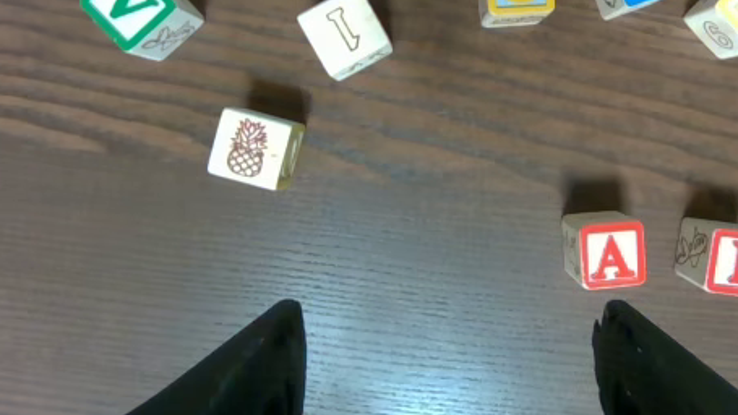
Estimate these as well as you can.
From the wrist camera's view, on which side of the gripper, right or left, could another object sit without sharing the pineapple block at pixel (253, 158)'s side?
right
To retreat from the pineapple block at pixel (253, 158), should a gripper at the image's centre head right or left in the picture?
right
